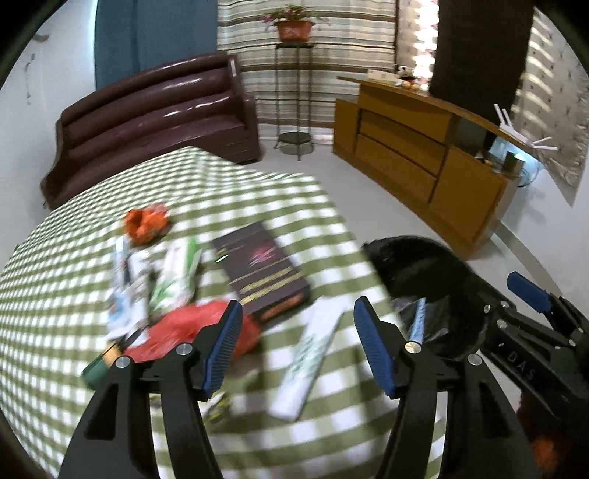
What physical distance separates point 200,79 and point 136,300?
211.1cm

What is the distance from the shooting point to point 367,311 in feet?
0.330

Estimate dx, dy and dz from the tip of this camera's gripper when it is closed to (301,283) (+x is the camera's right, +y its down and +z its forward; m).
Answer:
(0.003, -0.008, 0.034)

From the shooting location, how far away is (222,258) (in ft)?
0.596

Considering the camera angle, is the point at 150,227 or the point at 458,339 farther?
the point at 458,339

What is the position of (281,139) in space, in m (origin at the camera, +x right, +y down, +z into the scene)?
(-0.131, -0.872, 1.667)

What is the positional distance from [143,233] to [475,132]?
1.395 m

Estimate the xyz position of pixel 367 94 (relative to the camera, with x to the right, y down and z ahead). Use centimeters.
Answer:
(42.1, -92.5, 109.5)

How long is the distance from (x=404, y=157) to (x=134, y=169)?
49.73 inches

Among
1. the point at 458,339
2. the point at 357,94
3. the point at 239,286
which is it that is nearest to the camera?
the point at 239,286

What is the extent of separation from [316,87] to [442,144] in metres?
1.219

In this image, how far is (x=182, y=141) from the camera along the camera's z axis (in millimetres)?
1279

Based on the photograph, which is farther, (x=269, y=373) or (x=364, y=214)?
(x=364, y=214)

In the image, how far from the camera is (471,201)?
805 mm

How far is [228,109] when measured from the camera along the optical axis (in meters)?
1.587

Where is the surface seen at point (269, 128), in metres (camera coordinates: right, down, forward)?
(-0.267, -1.117, 1.900)

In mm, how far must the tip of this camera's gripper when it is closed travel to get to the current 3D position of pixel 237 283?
57

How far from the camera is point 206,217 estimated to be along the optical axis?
25.3 cm

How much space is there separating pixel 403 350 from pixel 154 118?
6.951ft

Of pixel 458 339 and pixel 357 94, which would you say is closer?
pixel 458 339

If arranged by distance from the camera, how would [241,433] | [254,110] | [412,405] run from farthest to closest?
[254,110] → [241,433] → [412,405]

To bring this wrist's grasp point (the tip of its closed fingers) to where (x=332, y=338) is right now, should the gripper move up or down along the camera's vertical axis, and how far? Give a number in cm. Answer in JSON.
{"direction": "down", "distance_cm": 3.1}

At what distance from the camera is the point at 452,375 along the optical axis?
5.8cm

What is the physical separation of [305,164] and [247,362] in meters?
1.650

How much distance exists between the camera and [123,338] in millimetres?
128

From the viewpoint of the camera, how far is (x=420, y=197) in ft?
3.660

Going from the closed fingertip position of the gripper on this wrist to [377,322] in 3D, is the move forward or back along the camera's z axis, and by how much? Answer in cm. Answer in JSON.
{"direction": "back", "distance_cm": 3.9}
